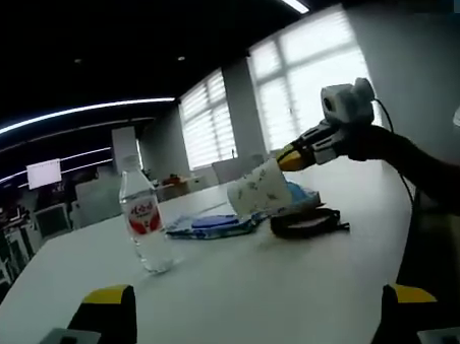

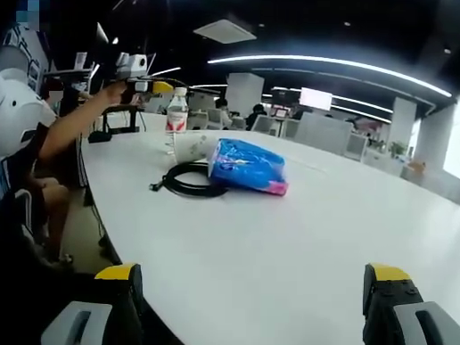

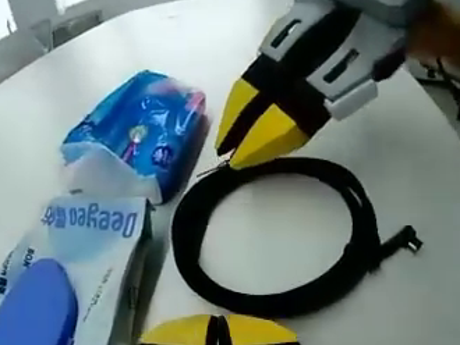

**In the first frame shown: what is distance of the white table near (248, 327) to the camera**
14.7 cm

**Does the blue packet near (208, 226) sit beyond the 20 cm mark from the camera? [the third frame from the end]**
Yes

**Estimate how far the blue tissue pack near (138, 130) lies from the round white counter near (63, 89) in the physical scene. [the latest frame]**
37.9 cm

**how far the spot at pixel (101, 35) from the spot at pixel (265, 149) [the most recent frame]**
105.3 cm

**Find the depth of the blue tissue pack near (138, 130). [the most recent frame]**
22.7 cm

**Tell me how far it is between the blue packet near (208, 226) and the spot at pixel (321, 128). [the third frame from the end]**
29.2 cm

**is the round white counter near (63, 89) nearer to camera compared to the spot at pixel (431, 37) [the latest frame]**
No

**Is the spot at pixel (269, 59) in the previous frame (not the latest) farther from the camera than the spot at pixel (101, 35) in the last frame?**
Yes

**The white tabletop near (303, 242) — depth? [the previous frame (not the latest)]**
20.3 cm

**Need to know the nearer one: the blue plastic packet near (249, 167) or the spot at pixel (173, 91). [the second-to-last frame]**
The blue plastic packet near (249, 167)

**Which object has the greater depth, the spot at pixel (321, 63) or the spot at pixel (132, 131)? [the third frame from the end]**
The spot at pixel (132, 131)

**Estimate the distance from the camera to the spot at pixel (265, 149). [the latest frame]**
16.5 cm

